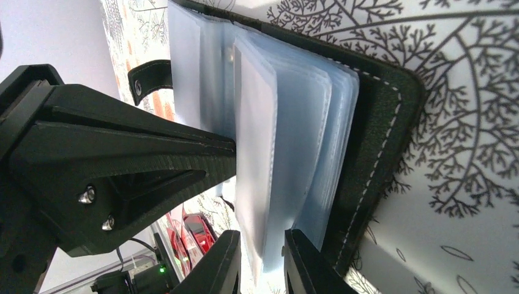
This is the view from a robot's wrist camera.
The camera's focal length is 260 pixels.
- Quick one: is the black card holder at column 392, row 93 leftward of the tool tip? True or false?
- False
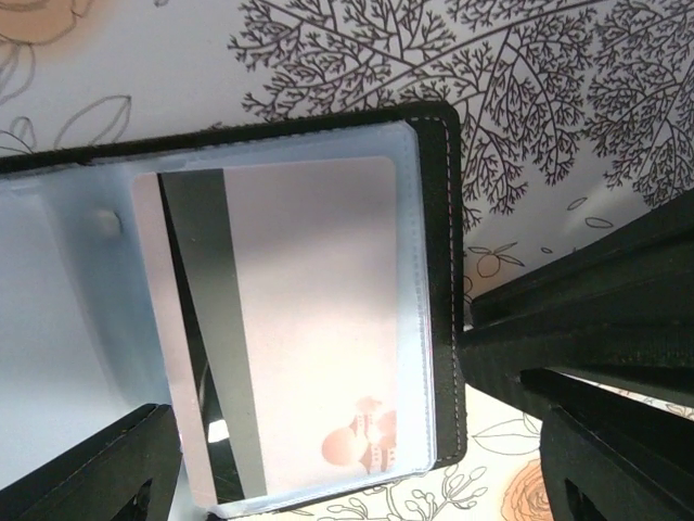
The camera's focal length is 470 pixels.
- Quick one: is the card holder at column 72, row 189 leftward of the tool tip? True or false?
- True
